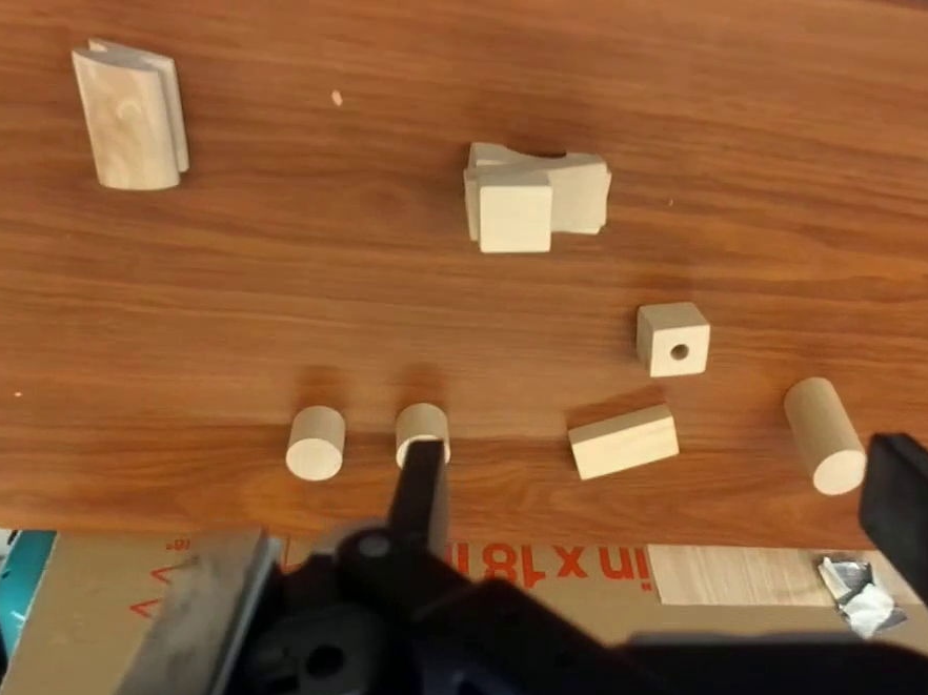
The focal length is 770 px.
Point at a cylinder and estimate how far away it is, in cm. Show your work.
Pixel: (820, 422)
Edge pixels: (798, 384), (850, 490)
Apparent size = √((850 - 798)² + (490 - 384)²) = 118 px
Physical size ≈ 6.8 cm
Distance from the camera = focal length · physical size / apparent size = 770 · 6.8 / 118 = 44.4 cm
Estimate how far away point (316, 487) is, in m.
0.46
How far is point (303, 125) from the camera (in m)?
0.35
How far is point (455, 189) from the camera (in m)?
0.37
